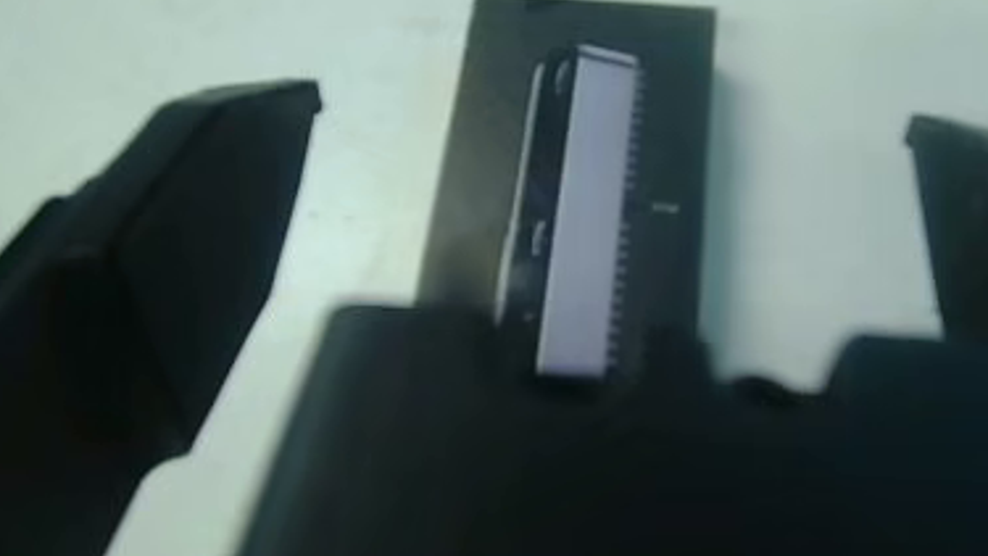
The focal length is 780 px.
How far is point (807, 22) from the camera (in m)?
0.20
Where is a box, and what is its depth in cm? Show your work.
Location: (565, 233)
Opposite edges: (441, 179), (701, 198)
Apparent span = √((701 − 441)² + (198 − 179)²) = 261 px
Actual span ≈ 5.2 cm
Distance from the camera = focal length × actual span ÷ apparent span = 780 × 5.2 ÷ 261 = 15.5 cm
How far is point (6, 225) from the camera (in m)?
0.18
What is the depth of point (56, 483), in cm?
6.8
